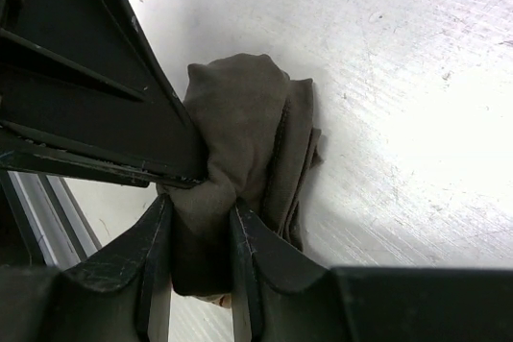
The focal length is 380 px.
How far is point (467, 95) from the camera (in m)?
0.13
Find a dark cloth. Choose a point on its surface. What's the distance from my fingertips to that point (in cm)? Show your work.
Where the fingertips would meet: pixel (196, 199), depth ≈ 14.9 cm
Dark cloth: pixel (251, 113), depth ≈ 14.4 cm
Forward = object depth - fingertip depth = 14.4 - 14.9 = -0.5 cm
Right of the fingertips ≈ 2.1 cm
Down from the fingertips ≈ -3.3 cm
Straight-line distance = sqrt(forward^2 + right^2 + down^2) = sqrt((-0.5)^2 + 2.1^2 + (-3.3)^2) = 3.9 cm
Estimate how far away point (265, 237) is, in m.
0.10
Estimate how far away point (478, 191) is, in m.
0.12
